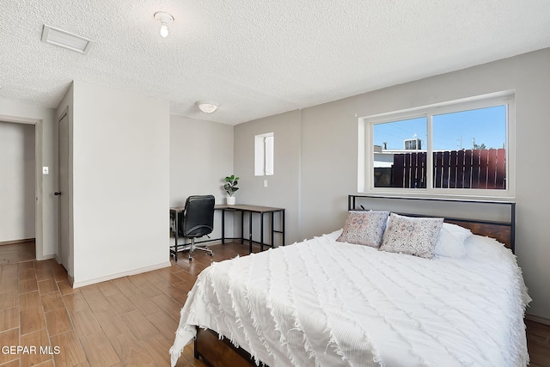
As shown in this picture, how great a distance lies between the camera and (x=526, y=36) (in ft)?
6.73

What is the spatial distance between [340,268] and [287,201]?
2.49m

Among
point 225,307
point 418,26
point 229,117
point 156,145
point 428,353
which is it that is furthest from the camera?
point 229,117

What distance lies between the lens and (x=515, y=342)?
124 cm

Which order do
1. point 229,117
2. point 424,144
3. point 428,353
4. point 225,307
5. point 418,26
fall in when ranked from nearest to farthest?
point 428,353, point 225,307, point 418,26, point 424,144, point 229,117

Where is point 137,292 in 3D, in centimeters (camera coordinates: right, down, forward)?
(-150, 119, 287)

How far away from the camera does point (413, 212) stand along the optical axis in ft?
9.71

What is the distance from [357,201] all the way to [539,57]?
7.01 feet

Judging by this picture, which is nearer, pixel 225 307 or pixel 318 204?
pixel 225 307

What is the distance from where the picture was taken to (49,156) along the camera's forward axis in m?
3.95

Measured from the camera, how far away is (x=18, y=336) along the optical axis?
2043mm

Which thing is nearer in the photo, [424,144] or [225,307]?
[225,307]

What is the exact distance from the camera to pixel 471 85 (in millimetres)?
2582

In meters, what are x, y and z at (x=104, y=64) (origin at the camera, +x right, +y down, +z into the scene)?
(-1.64, -1.14, 2.53)

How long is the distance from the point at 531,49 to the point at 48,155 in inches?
231

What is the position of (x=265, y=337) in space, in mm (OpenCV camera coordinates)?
(-46, 780, 1338)

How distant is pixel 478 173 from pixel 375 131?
48.2 inches

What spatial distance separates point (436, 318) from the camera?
118cm

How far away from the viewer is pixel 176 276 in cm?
337

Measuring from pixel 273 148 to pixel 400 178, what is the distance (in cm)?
212

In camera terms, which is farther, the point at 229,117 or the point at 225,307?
the point at 229,117

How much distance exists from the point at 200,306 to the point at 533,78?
3.26 metres

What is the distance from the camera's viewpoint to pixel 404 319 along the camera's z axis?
1.17 meters
